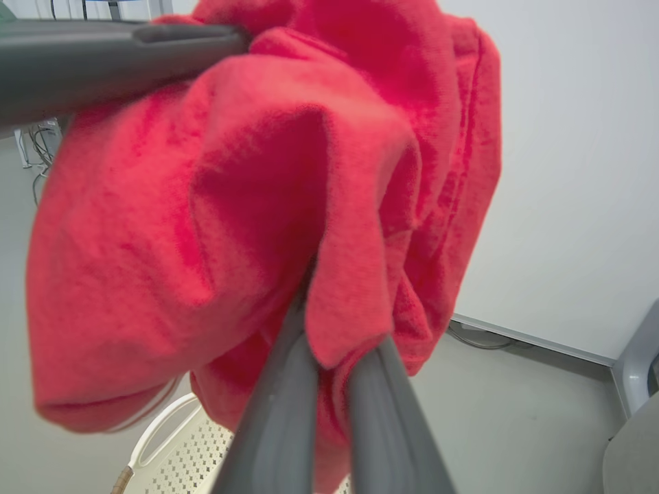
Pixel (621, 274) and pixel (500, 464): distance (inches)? Close to 14.3in.
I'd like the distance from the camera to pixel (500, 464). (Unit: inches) I'd say 20.5in.
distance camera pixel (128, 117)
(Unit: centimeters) It's 7.9cm away.
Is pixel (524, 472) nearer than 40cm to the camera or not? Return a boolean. False
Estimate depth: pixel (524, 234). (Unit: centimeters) Looks like 55.5cm.
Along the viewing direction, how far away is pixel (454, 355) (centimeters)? Close to 70.5cm.
